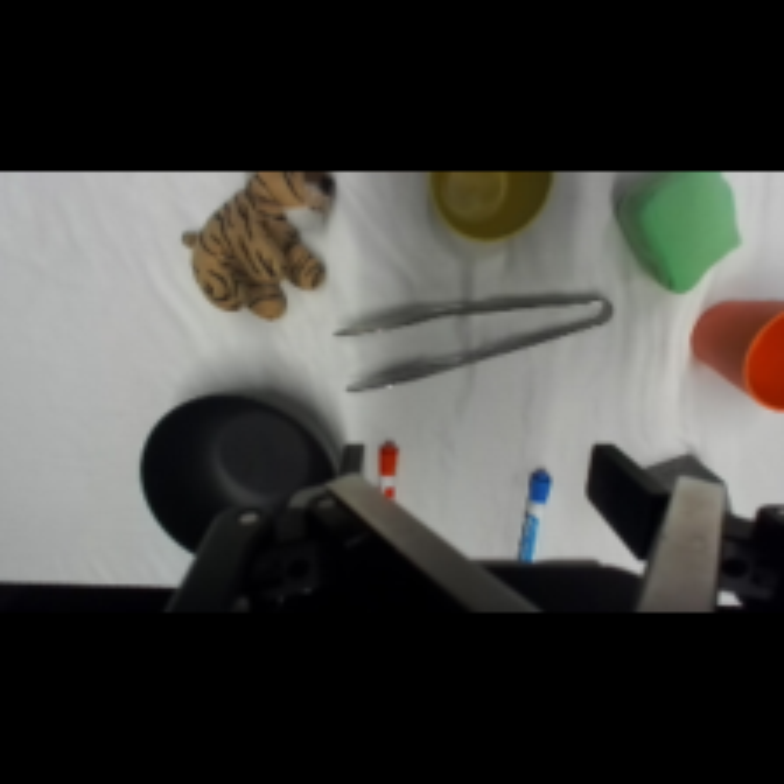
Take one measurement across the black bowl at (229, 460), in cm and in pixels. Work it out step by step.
Physical size ≈ 15.0 cm
Opposite edges: (148, 499), (296, 419)
Size in pixels = √((296 - 148)² + (499 - 419)²) = 168 px
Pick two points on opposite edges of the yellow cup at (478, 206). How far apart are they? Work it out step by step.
Physical size ≈ 8.3 cm
Opposite edges: (435, 206), (544, 206)
Size in pixels = 544 - 435 = 109 px
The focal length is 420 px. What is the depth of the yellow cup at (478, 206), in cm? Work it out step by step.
Distance = focal length · physical size / size in pixels = 420 · 8.3 / 109 = 32.0 cm
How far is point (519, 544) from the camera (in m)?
0.441
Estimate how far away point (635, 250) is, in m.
0.344
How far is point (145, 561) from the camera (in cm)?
48.1
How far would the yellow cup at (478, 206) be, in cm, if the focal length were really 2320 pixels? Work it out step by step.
Distance = focal length · physical size / size in pixels = 2320 · 8.3 / 109 = 176.7 cm
